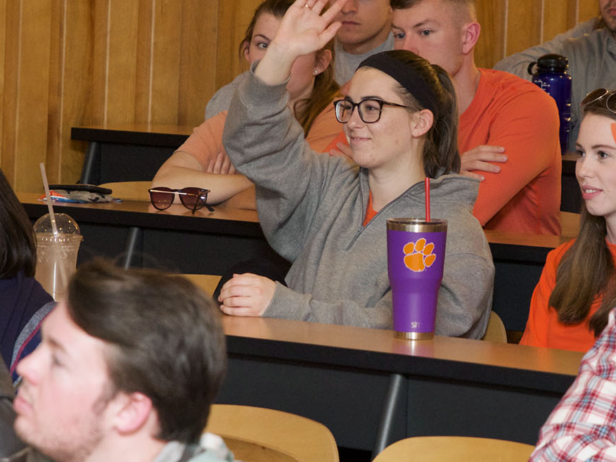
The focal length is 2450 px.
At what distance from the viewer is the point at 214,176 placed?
24.5 ft

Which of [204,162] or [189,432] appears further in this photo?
[204,162]

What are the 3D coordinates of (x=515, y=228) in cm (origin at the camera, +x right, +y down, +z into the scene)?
(60, -1, 711)

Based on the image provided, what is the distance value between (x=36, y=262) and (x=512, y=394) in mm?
1310

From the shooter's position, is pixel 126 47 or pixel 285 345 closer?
pixel 285 345

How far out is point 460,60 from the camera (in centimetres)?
726

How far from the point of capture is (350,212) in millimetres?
5776

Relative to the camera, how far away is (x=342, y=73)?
8.62 meters

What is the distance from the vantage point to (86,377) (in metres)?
2.41

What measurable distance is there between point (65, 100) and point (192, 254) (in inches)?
95.4

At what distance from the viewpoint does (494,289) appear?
622 cm

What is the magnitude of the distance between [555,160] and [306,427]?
10.6 feet

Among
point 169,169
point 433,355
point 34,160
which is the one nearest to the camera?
point 433,355

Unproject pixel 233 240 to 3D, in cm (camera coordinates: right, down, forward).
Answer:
(-21, 3, 688)

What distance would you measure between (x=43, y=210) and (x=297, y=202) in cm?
138

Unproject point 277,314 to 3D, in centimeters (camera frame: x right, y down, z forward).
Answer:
(-7, 18, 528)

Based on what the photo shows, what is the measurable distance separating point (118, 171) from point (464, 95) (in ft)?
7.44

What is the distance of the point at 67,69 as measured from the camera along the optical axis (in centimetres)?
923

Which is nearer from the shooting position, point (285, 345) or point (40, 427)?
point (40, 427)

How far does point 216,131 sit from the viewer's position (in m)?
8.00

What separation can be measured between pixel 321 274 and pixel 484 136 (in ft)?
5.29

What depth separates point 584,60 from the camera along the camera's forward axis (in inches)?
384

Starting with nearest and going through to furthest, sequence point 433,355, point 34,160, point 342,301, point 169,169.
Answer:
point 433,355
point 342,301
point 169,169
point 34,160
